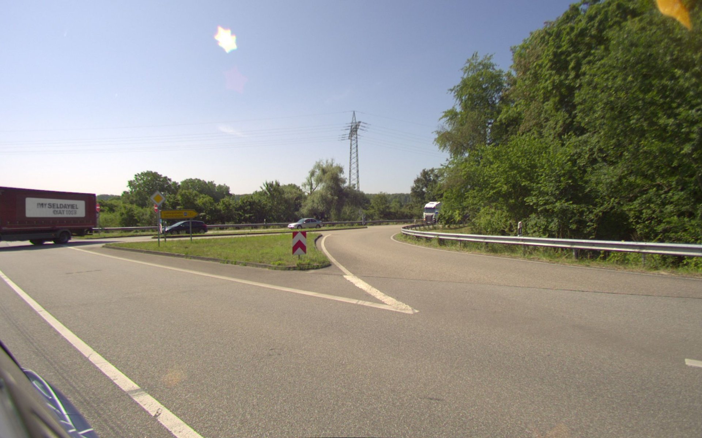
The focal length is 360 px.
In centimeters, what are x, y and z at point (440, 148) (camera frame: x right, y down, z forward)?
(1019, -725, 3912)

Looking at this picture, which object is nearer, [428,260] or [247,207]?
[428,260]

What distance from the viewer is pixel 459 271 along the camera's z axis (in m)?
10.6

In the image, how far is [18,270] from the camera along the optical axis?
12.3 meters

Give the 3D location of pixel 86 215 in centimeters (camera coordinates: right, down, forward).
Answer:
(-1972, -19, 2771)

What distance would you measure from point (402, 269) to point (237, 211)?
49471mm

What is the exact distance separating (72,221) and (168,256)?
16319mm

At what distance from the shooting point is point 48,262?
1434 centimetres

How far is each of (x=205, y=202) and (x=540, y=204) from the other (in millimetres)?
45487

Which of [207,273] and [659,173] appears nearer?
[207,273]

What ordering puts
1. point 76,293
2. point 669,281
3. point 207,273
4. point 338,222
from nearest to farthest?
1. point 76,293
2. point 669,281
3. point 207,273
4. point 338,222

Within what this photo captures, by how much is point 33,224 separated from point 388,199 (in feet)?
198

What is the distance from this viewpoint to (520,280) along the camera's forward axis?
342 inches

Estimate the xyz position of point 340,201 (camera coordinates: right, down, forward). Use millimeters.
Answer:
(-961, -2824, 65038)

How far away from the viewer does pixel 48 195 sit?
25031 millimetres

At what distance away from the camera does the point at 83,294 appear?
770cm

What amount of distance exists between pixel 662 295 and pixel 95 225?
33562mm

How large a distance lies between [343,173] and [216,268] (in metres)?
58.8

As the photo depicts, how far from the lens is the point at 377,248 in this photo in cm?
1939

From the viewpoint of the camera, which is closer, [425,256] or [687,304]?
[687,304]

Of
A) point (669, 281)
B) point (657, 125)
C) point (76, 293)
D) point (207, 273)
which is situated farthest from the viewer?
point (657, 125)

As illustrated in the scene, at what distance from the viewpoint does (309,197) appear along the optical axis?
67.7m

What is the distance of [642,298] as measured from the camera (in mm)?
6625
